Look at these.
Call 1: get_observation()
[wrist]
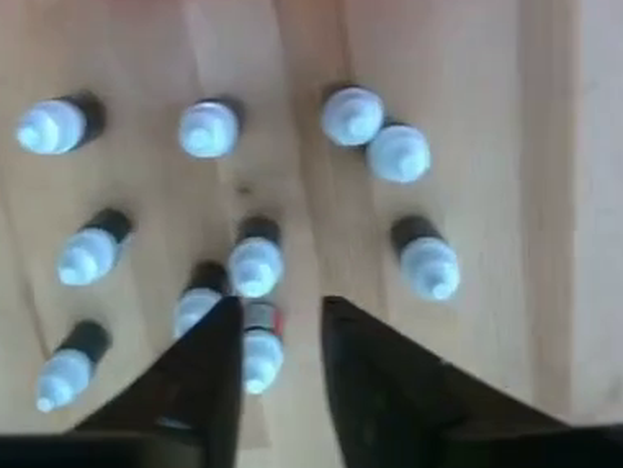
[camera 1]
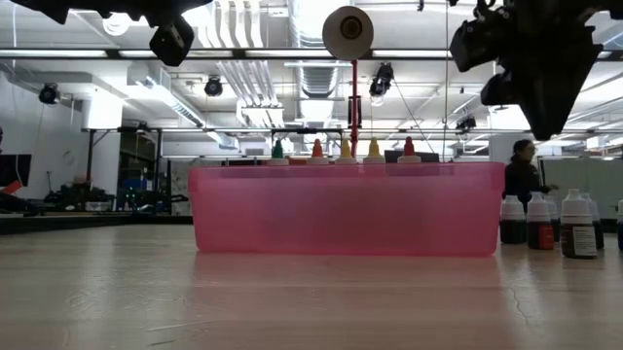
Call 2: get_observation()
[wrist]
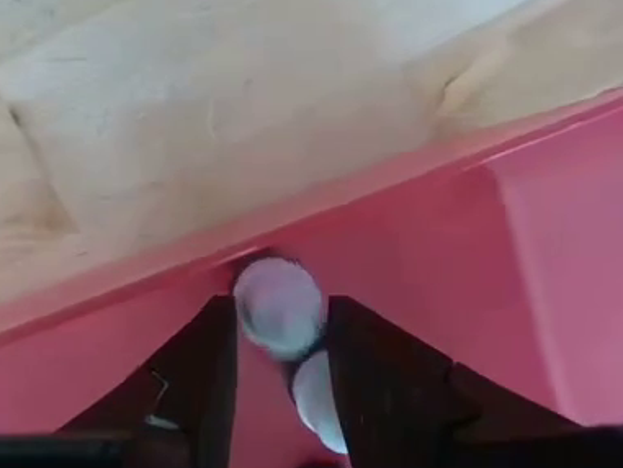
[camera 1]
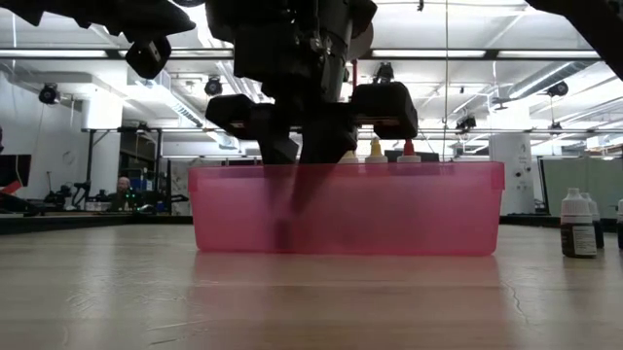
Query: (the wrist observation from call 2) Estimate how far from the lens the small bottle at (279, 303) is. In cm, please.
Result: 10.5
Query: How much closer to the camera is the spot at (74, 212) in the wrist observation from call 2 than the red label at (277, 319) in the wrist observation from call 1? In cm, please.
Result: 9.2
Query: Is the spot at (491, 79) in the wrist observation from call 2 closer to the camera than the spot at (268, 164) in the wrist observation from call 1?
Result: Yes.
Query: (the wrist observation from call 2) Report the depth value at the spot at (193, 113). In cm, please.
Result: 13.0
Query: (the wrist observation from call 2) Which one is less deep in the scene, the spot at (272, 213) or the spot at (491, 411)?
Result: spot at (491, 411)
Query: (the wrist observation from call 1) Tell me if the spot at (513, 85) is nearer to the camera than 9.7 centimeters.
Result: No.
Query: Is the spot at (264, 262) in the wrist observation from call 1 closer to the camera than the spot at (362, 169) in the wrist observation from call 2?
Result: No.
